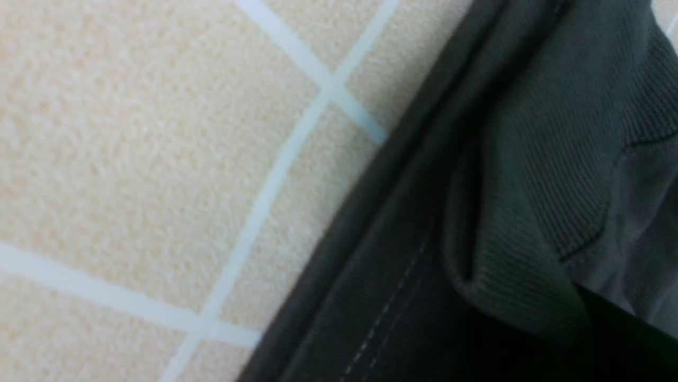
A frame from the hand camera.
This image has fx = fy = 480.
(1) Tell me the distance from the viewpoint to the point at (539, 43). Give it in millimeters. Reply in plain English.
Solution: From where the picture was taken, the point at (539, 43) is about 118 millimeters away.
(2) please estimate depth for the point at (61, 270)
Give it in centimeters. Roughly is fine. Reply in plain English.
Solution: From where the picture was taken, the point at (61, 270) is about 7 centimeters away.
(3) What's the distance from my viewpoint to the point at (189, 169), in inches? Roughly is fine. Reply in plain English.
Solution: In this image, the depth of the point at (189, 169) is roughly 3 inches.
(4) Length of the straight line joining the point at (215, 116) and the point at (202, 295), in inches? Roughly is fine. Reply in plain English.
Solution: A string stretched from the point at (215, 116) to the point at (202, 295) would measure 1 inch.
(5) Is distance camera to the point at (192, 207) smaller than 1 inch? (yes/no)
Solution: No.
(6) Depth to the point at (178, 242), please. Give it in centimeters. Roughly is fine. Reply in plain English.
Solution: Looking through the camera, the point at (178, 242) is about 8 centimeters away.
